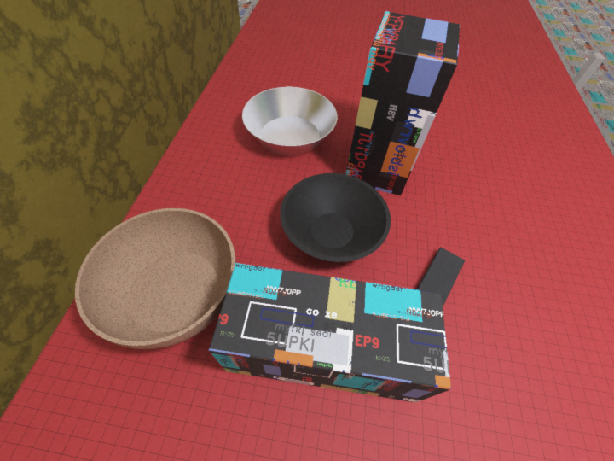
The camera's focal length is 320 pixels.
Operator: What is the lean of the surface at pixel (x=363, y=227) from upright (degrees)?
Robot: 47
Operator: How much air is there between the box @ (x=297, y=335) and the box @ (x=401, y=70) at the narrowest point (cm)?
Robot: 14.3
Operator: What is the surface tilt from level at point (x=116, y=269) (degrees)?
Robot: 58
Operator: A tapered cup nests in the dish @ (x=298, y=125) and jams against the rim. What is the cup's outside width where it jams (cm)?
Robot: 10.9
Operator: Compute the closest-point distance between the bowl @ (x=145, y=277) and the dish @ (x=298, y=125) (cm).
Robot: 11.8
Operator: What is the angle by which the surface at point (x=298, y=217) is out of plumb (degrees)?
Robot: 45
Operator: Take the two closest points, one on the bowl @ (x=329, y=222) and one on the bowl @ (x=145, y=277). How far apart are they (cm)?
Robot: 4.8
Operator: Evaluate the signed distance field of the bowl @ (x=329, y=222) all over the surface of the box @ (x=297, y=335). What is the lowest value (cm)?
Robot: 3.1
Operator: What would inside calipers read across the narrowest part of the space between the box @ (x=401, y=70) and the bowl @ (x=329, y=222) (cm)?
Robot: 1.9
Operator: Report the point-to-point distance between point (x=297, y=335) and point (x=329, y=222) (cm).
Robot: 15.0
